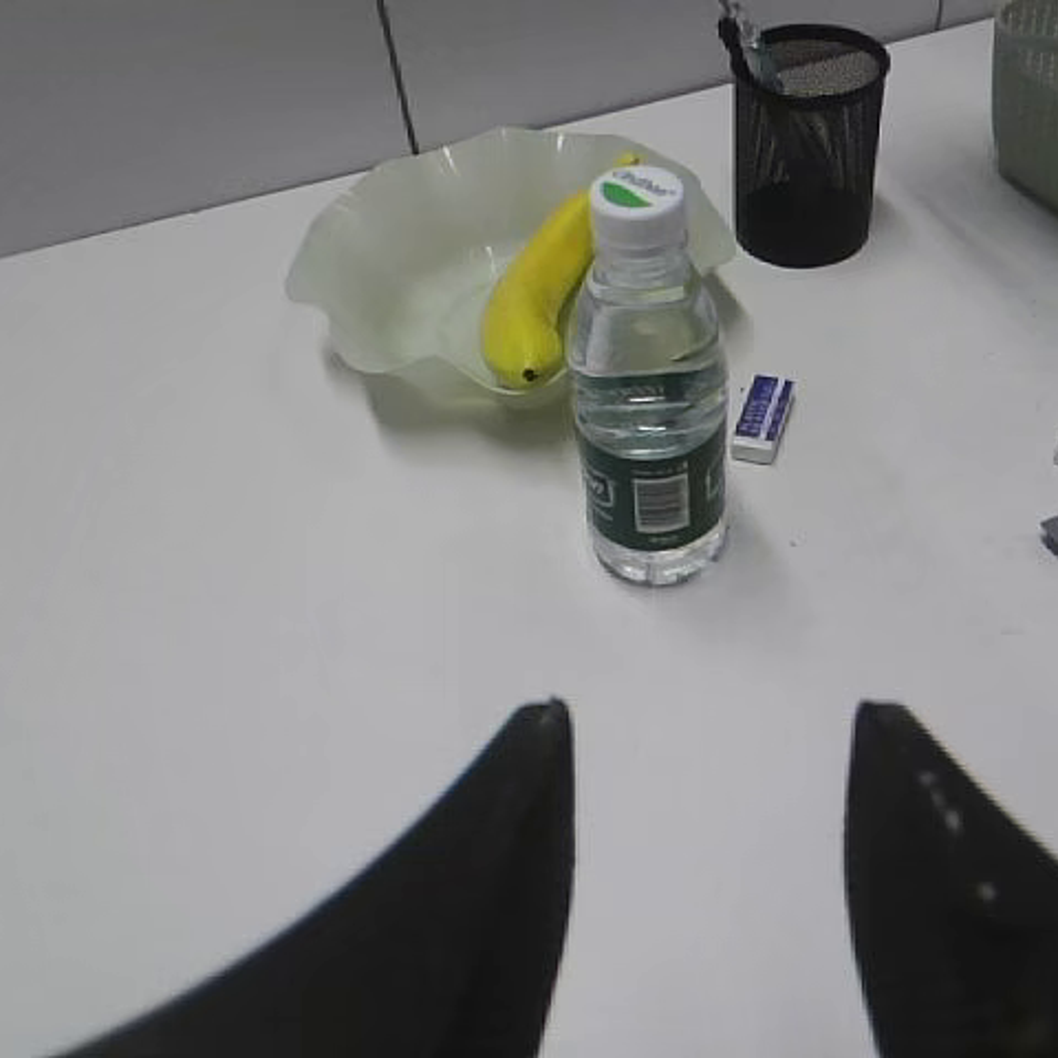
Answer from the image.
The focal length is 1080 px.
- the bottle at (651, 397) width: 2.1 in
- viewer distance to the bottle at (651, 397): 14.5 in
